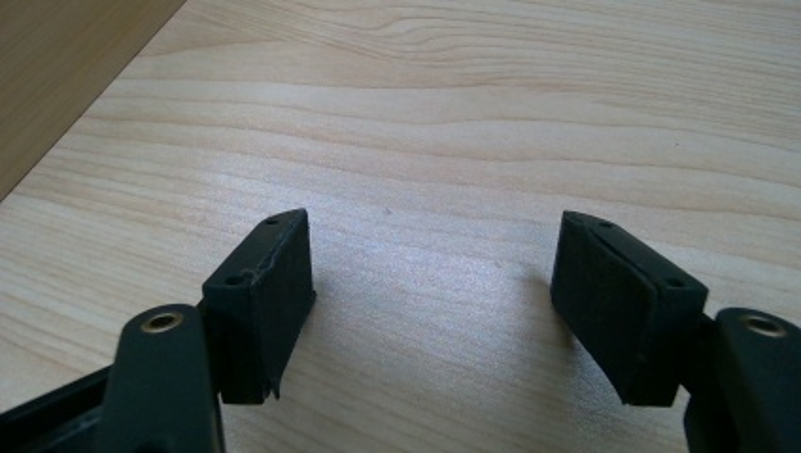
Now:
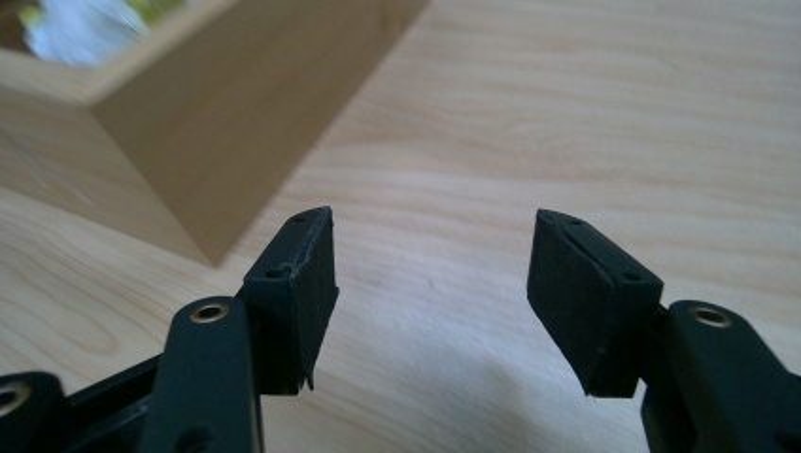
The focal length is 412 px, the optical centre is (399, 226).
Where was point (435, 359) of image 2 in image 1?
hidden
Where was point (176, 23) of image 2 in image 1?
out of view
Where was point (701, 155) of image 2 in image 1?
[597, 57]
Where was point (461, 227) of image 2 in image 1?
[314, 147]
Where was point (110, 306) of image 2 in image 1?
out of view
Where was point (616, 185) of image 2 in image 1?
[501, 93]
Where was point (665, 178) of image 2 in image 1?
[556, 83]
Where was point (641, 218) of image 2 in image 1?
[524, 129]
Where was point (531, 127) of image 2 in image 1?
[410, 26]
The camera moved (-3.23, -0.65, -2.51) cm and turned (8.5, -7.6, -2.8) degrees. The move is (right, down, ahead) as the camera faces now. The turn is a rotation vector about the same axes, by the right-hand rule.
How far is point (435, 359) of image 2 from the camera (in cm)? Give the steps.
Same point in image 1: hidden, so can't triangulate
Depth ~ 12.8 cm
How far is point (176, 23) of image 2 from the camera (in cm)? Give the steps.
Same point in image 1: out of view, so can't triangulate
Depth ~ 12.0 cm
